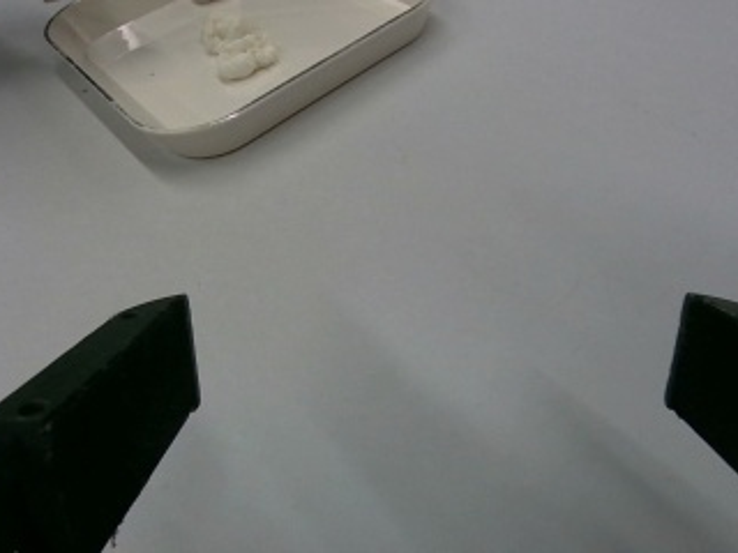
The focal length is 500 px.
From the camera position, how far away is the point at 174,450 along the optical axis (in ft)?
0.421

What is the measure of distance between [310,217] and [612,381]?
0.344 ft

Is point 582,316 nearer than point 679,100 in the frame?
Yes

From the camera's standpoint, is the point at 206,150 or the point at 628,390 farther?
the point at 206,150

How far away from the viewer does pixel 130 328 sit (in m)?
0.076

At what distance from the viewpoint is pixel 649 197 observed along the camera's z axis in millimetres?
156

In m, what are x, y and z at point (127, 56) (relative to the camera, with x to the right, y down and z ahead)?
(-0.120, -0.110, 0.251)

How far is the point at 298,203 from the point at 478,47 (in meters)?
0.113

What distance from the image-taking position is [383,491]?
0.379 feet

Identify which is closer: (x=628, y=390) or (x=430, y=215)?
(x=628, y=390)

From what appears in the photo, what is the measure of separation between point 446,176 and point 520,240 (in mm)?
37

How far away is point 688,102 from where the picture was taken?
0.591 ft

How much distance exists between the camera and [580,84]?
194 mm

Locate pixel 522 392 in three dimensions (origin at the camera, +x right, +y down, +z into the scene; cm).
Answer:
(3.9, 2.9, 12.5)

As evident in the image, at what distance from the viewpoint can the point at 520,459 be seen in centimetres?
11.5

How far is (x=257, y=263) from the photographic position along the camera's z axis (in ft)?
0.532

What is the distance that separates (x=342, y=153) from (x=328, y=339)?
79mm
